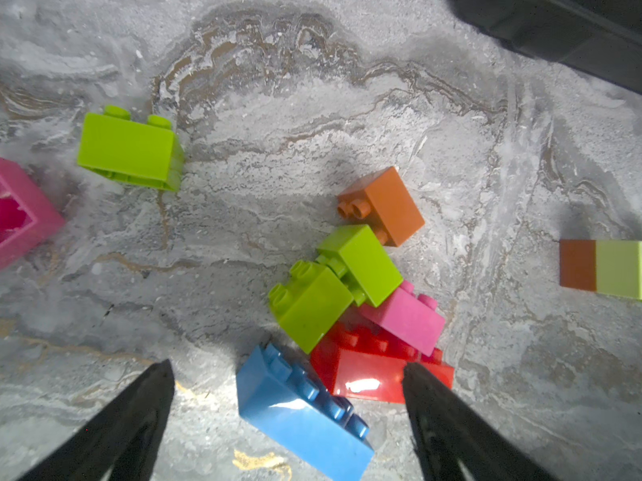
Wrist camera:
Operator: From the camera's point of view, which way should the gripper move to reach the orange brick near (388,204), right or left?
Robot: right
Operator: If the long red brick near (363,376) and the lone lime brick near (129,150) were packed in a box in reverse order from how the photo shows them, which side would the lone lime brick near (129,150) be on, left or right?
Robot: right
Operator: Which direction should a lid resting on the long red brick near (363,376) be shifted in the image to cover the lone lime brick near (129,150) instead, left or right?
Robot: left
